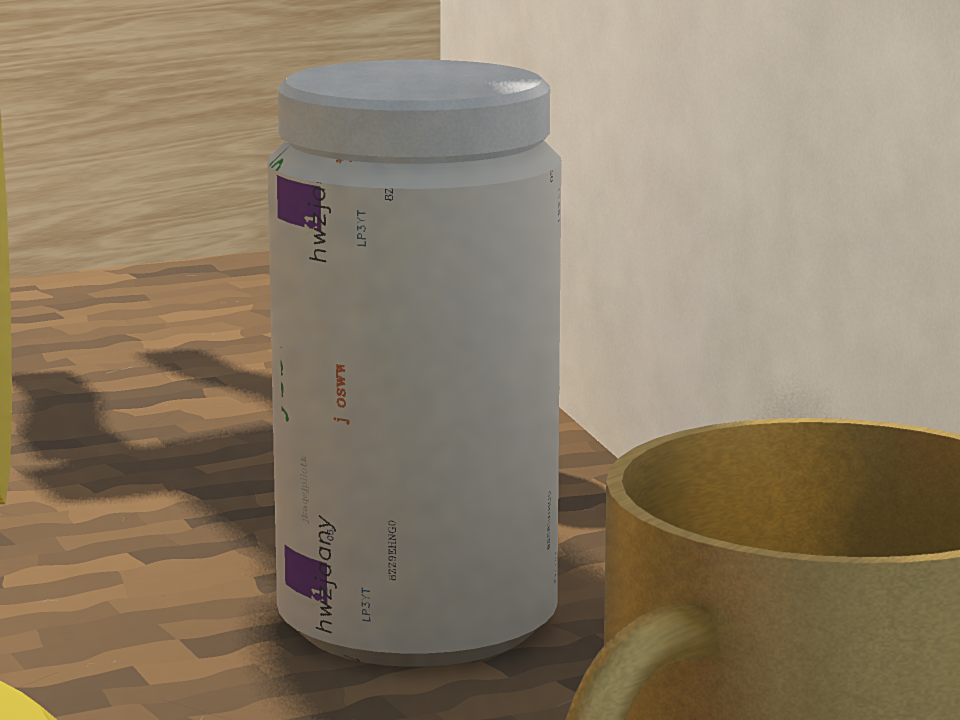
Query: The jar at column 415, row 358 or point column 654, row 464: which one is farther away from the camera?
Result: The jar at column 415, row 358.
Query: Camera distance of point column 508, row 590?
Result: Approx. 0.630 m.
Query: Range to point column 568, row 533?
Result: Approx. 0.729 m.
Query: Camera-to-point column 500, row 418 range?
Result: Approx. 0.616 m.
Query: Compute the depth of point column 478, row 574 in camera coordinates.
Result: Approx. 0.623 m.
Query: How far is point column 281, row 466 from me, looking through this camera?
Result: Approx. 0.635 m.
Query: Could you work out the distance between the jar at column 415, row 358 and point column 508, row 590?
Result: Approx. 0.067 m.
